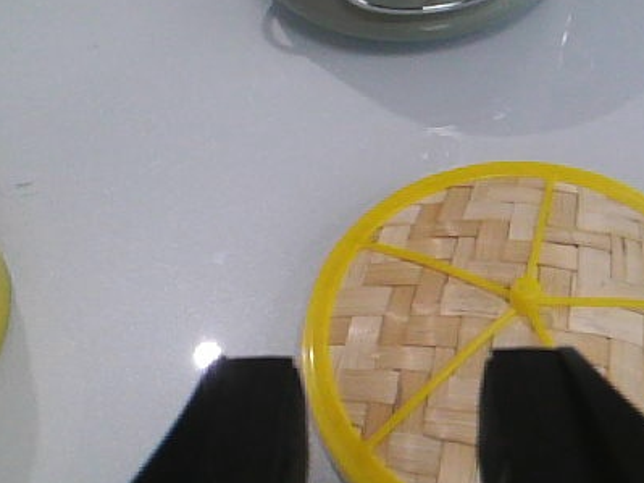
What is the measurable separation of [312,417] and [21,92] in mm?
331

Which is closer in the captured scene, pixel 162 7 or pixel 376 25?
pixel 376 25

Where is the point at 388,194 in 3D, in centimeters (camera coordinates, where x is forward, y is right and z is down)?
(47.8, 4.0, -2.8)

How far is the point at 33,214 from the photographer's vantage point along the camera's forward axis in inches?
19.67

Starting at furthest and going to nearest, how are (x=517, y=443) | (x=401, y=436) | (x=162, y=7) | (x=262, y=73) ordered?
(x=162, y=7) → (x=262, y=73) → (x=401, y=436) → (x=517, y=443)

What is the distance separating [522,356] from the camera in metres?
0.11

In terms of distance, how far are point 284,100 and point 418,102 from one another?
9.1cm

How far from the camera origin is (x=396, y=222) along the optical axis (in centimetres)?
43.5

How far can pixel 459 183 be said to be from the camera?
17.63 inches

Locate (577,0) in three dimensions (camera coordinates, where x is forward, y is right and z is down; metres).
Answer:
(0.568, 0.188, -0.177)

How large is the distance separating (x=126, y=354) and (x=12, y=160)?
0.18 meters

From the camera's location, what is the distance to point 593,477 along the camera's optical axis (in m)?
0.09

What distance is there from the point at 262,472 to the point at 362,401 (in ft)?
0.96

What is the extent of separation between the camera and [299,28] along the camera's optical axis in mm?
584

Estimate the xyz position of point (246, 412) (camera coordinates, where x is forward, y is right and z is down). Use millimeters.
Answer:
(99, -9, 21)

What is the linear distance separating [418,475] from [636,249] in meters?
0.16

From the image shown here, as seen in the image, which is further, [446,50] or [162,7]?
[162,7]

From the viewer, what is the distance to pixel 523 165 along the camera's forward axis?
45.1 centimetres

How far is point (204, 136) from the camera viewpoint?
1.722 ft

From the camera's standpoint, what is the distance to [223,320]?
43.7 cm

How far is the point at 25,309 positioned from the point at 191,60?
21.5 centimetres

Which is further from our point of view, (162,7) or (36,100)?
(162,7)

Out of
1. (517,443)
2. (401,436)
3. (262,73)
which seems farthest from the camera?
(262,73)
